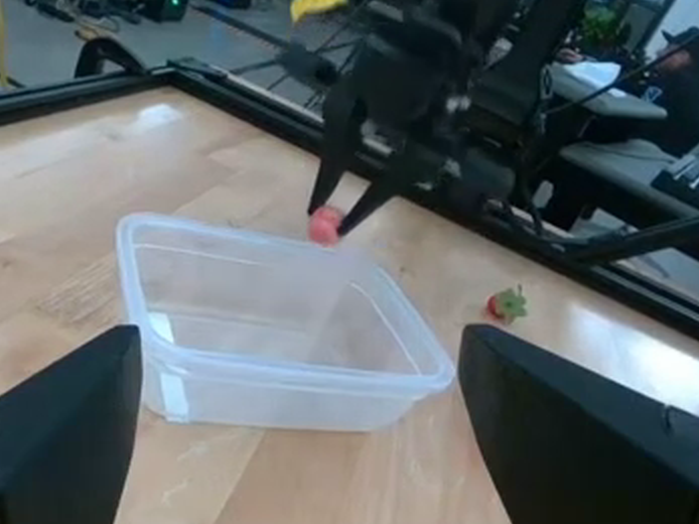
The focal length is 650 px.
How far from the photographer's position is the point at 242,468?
30.0cm

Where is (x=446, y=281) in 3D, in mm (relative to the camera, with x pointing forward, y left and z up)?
(596, -82, -17)

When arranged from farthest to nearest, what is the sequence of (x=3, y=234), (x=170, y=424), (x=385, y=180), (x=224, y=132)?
1. (x=224, y=132)
2. (x=385, y=180)
3. (x=3, y=234)
4. (x=170, y=424)

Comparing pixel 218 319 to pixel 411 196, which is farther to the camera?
pixel 411 196

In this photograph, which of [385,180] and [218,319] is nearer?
[218,319]

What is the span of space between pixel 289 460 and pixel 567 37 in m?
0.526

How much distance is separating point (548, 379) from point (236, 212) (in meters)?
0.461

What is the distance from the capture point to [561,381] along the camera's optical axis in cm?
8.7

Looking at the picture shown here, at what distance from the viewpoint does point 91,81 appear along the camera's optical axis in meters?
0.623

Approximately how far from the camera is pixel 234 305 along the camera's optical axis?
0.397 metres

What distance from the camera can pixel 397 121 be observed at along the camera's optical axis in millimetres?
408

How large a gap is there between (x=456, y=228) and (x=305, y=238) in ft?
0.780

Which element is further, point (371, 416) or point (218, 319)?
point (218, 319)

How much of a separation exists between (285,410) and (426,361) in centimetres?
8.1

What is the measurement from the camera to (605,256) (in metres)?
0.761

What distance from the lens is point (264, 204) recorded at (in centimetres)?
56.4

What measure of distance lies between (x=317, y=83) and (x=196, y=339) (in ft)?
0.654

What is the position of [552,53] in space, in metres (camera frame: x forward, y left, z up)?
(0.671, -0.196, 0.205)

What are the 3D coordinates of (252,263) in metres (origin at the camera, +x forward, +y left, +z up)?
(0.389, 0.059, -0.001)

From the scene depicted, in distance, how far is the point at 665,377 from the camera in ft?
2.013

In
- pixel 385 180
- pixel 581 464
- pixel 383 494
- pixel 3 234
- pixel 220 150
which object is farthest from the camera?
pixel 220 150

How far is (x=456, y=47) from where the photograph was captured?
0.383m

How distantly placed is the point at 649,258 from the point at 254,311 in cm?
66.1
